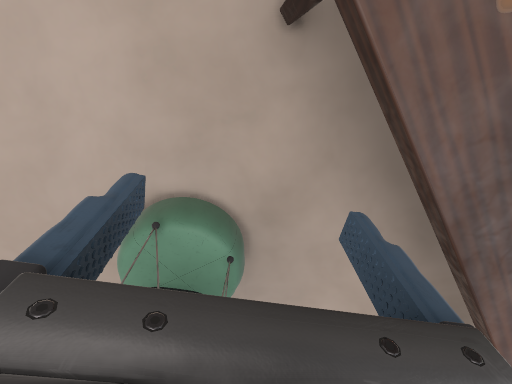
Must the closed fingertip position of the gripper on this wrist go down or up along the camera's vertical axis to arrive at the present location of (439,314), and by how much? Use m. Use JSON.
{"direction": "down", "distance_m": 0.031}

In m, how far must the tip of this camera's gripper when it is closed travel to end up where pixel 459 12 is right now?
0.34

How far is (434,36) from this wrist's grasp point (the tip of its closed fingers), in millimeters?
319

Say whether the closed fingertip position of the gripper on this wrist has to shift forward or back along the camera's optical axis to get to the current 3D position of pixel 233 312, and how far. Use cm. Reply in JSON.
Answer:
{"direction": "back", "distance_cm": 9.2}

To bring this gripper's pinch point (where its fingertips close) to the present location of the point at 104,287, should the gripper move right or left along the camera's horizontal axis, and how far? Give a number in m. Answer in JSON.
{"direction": "left", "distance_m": 0.029}

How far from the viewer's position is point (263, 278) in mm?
1424

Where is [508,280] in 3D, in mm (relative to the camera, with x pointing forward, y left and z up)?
(479, -438, -153)

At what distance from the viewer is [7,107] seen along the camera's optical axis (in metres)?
1.02

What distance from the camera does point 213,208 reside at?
46.01 inches

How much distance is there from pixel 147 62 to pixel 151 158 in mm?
357

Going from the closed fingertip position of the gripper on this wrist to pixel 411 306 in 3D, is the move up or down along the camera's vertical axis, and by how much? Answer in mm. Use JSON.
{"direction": "down", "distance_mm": 31}

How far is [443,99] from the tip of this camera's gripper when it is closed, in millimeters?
327

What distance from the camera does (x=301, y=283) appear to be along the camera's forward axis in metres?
1.45

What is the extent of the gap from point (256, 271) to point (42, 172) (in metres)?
1.04

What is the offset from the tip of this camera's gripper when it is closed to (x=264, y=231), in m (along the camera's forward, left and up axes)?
(1.147, -0.044, -0.176)

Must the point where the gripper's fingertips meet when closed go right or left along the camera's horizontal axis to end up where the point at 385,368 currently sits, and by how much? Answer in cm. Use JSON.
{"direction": "right", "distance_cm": 3.0}

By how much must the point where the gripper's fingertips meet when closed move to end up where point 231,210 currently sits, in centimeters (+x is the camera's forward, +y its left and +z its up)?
(109.1, 10.7, -7.4)

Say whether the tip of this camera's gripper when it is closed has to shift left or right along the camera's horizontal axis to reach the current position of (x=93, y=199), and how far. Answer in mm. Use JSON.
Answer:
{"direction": "left", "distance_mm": 61}

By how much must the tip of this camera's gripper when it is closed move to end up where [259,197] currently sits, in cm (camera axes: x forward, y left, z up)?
(106.8, -1.9, -1.5)

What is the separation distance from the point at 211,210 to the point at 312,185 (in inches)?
17.62
